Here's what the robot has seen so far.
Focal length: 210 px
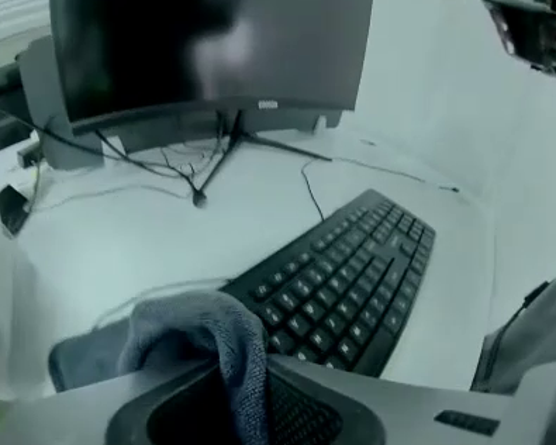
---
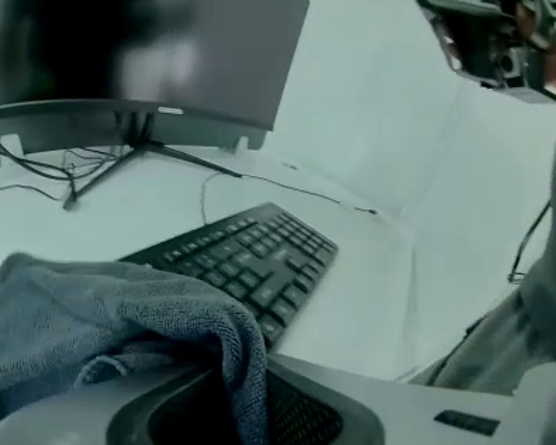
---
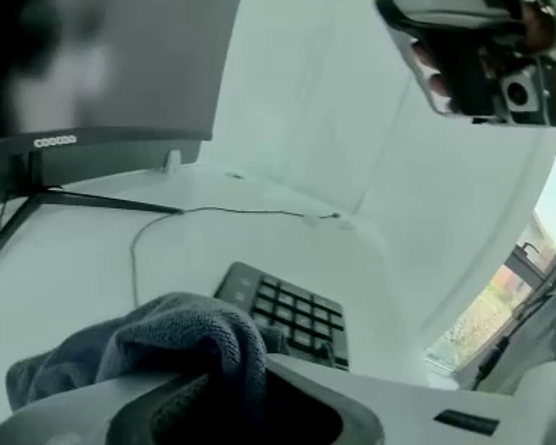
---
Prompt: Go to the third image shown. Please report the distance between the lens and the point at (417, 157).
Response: Depth: 65.2 centimeters.

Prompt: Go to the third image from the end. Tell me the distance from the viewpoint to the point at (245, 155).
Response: Depth: 43.2 centimeters.

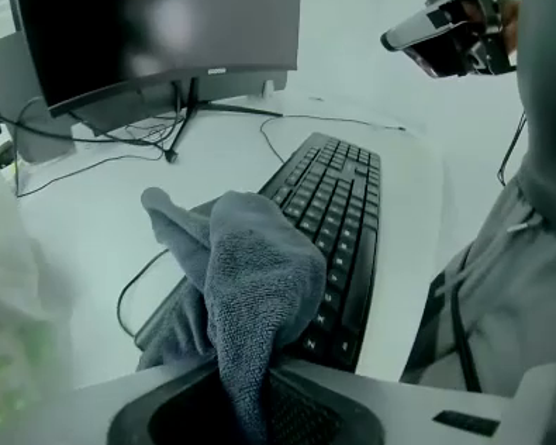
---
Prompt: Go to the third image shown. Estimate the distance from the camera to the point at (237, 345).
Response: Roughly 7.7 centimeters.

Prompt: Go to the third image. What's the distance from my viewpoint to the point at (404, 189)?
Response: About 68.5 centimeters.

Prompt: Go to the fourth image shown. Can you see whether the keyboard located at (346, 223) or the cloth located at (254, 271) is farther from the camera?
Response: The keyboard is further away.

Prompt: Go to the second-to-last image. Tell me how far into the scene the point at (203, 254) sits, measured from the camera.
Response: Depth: 24.5 centimeters.

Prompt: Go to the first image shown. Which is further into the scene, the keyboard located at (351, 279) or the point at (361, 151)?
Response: Farther: the point at (361, 151)

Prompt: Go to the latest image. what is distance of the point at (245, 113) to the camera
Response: It's 51.0 centimeters away.

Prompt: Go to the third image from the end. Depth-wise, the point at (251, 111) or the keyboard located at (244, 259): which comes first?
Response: I'd say the keyboard located at (244, 259).

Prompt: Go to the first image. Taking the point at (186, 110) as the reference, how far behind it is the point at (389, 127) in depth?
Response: 53.0 centimeters more distance.

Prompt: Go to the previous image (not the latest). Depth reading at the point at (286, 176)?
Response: It's roughly 75.4 centimeters from the lens.

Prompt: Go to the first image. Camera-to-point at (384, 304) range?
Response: It's 18.0 centimeters away.

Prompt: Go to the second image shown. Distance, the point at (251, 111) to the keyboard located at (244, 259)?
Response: About 40.2 centimeters.

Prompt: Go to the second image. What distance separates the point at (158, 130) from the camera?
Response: Somewhere near 40.4 centimeters.

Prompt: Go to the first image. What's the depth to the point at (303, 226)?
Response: About 28.1 centimeters from the camera.

